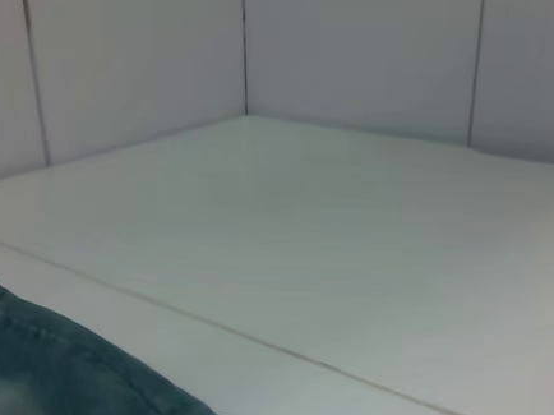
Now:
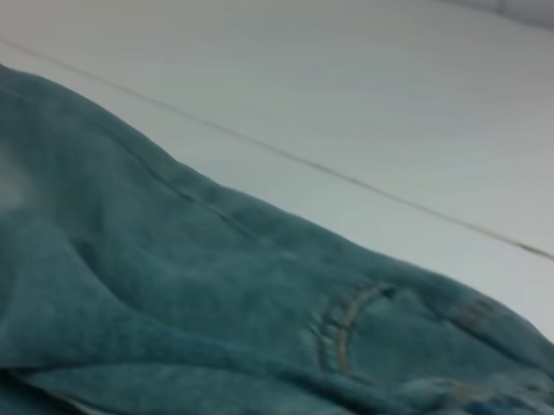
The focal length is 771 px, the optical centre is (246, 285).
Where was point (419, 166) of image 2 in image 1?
[394, 349]
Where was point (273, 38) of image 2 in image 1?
[265, 210]
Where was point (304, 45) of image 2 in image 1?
[293, 214]
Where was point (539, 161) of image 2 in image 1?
[506, 327]
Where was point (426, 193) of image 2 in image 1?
[400, 380]
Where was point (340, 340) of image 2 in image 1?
out of view
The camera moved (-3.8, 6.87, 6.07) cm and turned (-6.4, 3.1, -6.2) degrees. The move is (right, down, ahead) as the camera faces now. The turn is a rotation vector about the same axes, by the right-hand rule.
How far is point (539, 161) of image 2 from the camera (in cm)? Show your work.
In image 1: (506, 327)
Lens distortion: small
Corrected for the turn = (506, 327) rotated by (6.4, -3.1, 6.2) degrees = (459, 266)
Shift in y = 266 - 161 = 105 px
Pixels from centre = 266 - 285 = -19 px
Depth = (focal length * move down - pixels from centre * move ahead) / shift = (771 * 6.87 - (-19) * 6.07) / 105 = (5296.77 - (-115.33)) / 105 = 5412.1 / 105 = 51.5 cm
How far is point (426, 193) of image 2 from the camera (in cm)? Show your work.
In image 1: (400, 380)
Lens distortion: small
Corrected for the turn = (400, 380) rotated by (6.4, -3.1, 6.2) degrees = (350, 307)
Shift in y = 307 - 193 = 114 px
Pixels from centre = 307 - 285 = 22 px
Depth = (focal length * move down - pixels from centre * move ahead) / shift = (771 * 6.87 - 22 * 6.07) / 114 = (5296.77 - 133.54) / 114 = 5163.23 / 114 = 45.3 cm
